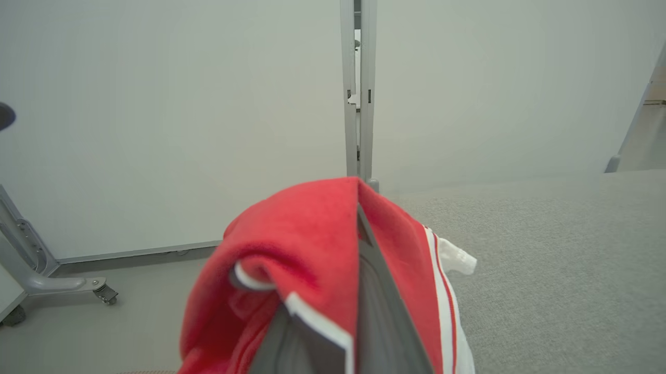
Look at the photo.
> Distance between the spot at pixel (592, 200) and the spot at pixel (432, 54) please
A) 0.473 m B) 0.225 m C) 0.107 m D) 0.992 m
A
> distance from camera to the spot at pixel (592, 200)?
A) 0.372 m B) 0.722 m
A
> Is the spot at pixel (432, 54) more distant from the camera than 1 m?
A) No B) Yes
A
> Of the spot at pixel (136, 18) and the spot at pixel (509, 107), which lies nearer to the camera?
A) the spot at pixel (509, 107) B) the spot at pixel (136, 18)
B
